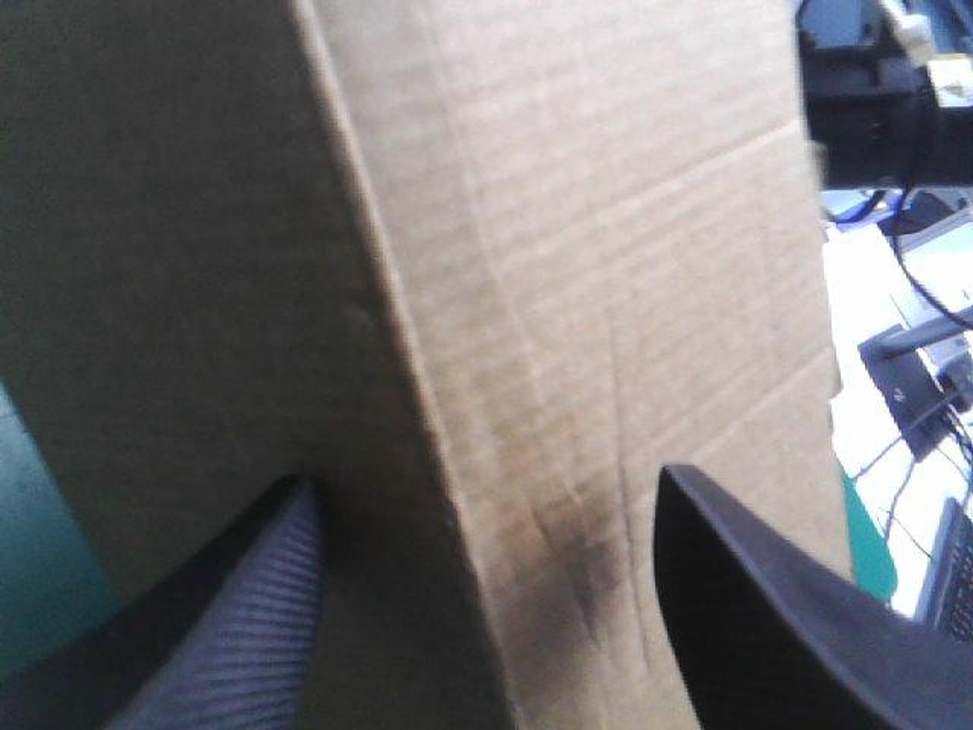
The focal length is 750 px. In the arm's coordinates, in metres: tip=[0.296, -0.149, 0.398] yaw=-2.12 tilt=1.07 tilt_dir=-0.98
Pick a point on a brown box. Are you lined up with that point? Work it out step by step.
Brown box: at (472, 262)
Spot straight below the gripper: (490, 524)
Gap right in the picture: about -0.020 m
Gap up in the picture: about 0.027 m
Picture right, in the arm's axes = (cos(yaw), sin(yaw)) = (cos(-2.12), sin(-2.12)) = (-0.522, -0.853)
Picture up, in the arm's axes = (-sin(yaw), cos(yaw)) = (0.853, -0.522)
Move = gap right * picture right + gap up * picture up = -0.020 * (-0.522, -0.853) + 0.027 * (0.853, -0.522) = (0.033, 0.003) m
Goal = tip + move = (0.296, -0.149) + (0.033, 0.003) = (0.329, -0.146) m
Distance to move = sqrt(0.033^2 + 0.003^2) = 0.033 m
Lined up (within 0.02 m)? 0.033 >= 0.02, so no
